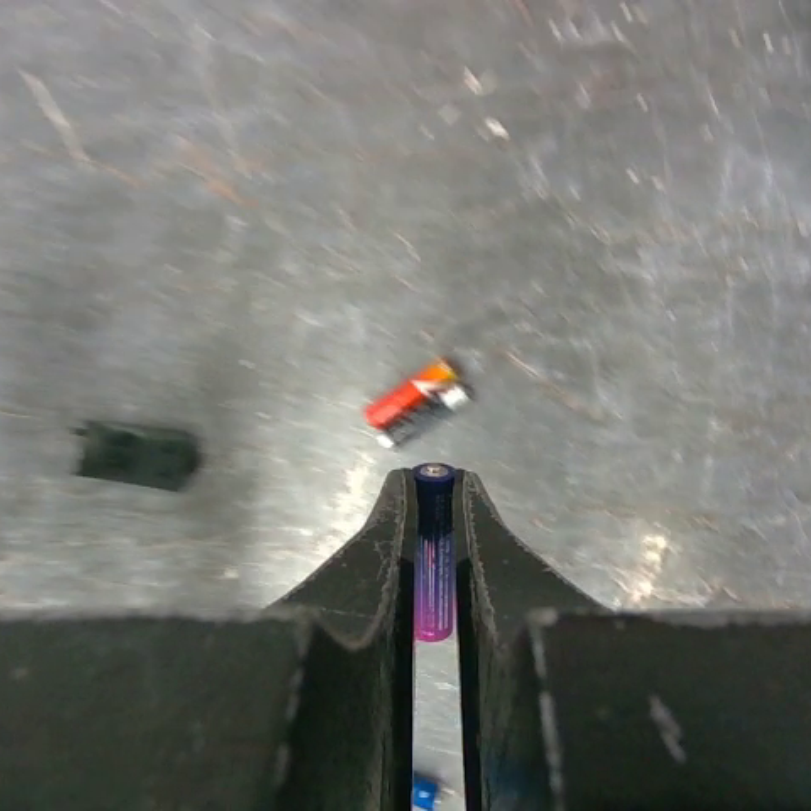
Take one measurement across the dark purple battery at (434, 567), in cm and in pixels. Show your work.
Real size ≈ 3.7 cm
Opposite edges: (434, 463), (434, 641)
Size in the image = 641 - 463 = 178 px
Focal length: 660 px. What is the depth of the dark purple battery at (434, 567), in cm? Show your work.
Depth = focal length * real size / size in the image = 660 * 3.7 / 178 = 13.7 cm
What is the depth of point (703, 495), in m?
0.265
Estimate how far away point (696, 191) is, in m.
0.275
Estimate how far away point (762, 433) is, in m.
0.262
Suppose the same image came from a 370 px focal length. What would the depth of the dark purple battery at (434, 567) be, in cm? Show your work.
Depth = focal length * real size / size in the image = 370 * 3.7 / 178 = 7.7 cm
